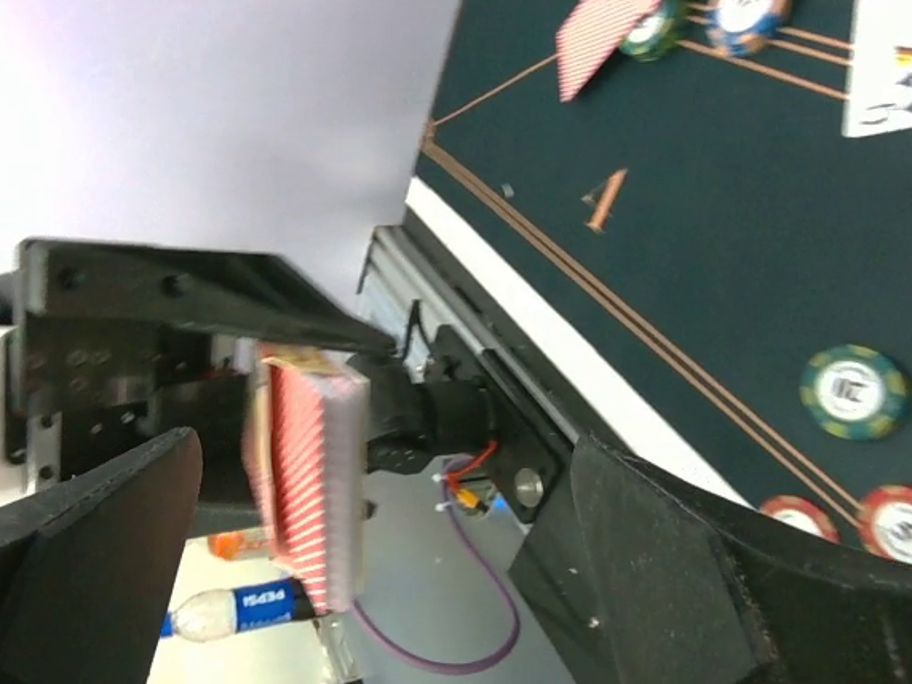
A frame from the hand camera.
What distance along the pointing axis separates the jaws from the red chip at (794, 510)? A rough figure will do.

6 cm

